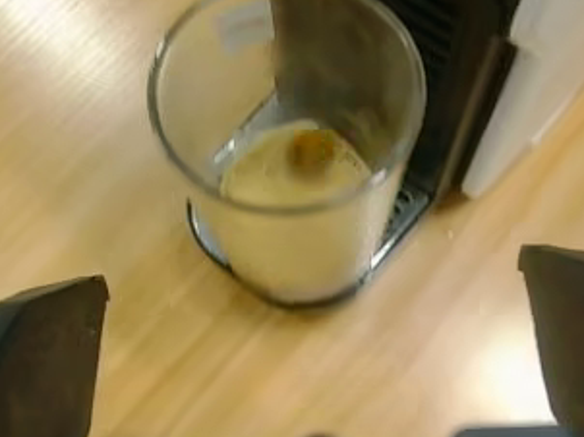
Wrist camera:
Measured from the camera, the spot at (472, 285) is 0.243 meters away.
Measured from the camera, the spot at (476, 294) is 0.241 meters away.
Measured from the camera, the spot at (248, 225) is 0.158 meters away.
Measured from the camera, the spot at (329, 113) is 0.211 meters away.
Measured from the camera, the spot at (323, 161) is 0.211 meters away.
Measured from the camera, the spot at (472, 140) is 0.217 meters away.
